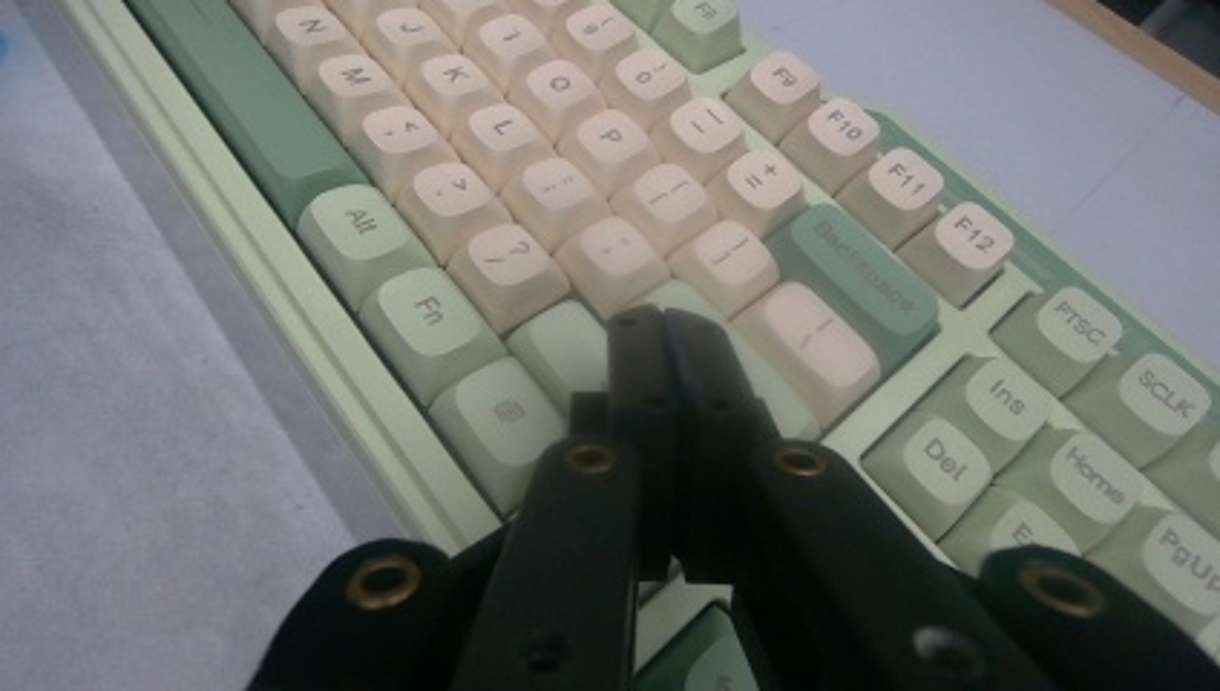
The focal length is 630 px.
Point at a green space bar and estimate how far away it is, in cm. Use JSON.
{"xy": [297, 165], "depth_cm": 12.0}
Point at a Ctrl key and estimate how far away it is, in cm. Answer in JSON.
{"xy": [700, 663], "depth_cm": 7.6}
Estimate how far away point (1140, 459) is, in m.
0.12
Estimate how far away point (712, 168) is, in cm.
13.8
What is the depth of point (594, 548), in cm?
5.9
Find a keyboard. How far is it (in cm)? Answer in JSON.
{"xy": [476, 171], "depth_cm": 13.2}
